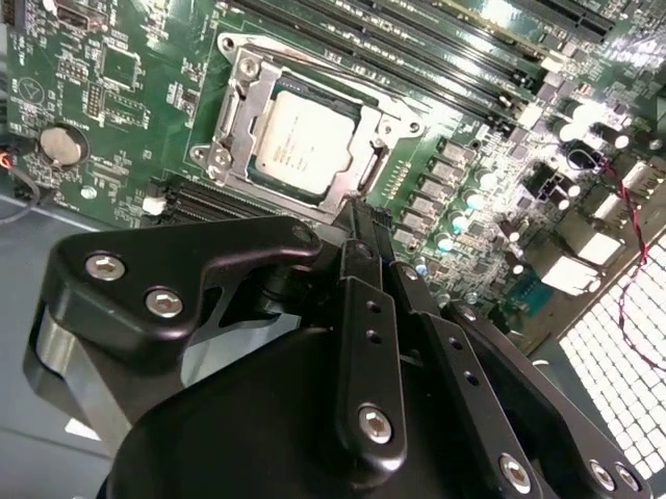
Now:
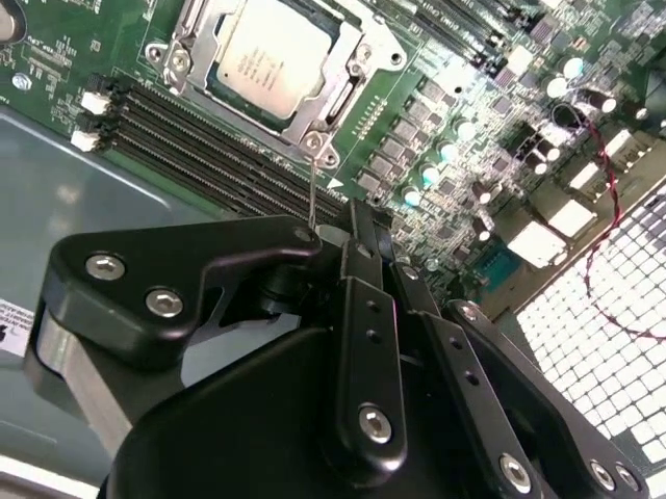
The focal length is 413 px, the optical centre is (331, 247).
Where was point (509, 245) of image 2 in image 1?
[543, 279]
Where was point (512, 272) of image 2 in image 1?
[549, 298]
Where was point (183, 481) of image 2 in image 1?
on the gripper
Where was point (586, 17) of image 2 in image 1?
[587, 66]
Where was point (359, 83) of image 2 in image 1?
[383, 154]
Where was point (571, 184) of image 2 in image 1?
[595, 214]
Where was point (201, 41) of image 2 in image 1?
[238, 139]
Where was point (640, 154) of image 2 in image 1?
[659, 180]
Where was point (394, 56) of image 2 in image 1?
[412, 125]
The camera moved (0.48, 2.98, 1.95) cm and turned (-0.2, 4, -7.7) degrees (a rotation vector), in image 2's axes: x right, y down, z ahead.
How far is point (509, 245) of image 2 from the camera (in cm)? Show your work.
Match in image 1: (543, 279)
Lens distortion: small
Corrected for the turn = (543, 279) rotated by (0.2, -4, 7.7) degrees = (502, 302)
Disparity in y = 302 - 245 = 57 px
Pixels from centre = 302 - 247 = 55 px
Depth = (focal length * move down - pixels from centre * move ahead) / disparity = (413 * 2.98 - 55 * 1.95) / 57 = (1230.74 - 107.25) / 57 = 1123.49 / 57 = 19.7 cm
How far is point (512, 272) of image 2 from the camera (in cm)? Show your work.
Match in image 1: (549, 298)
Lens distortion: small
Corrected for the turn = (549, 298) rotated by (0.2, -4, 7.7) degrees = (505, 321)
Disparity in y = 321 - 272 = 49 px
Pixels from centre = 321 - 247 = 74 px
Depth = (focal length * move down - pixels from centre * move ahead) / disparity = (413 * 2.98 - 74 * 1.95) / 49 = (1230.74 - 144.3) / 49 = 1086.44 / 49 = 22.2 cm
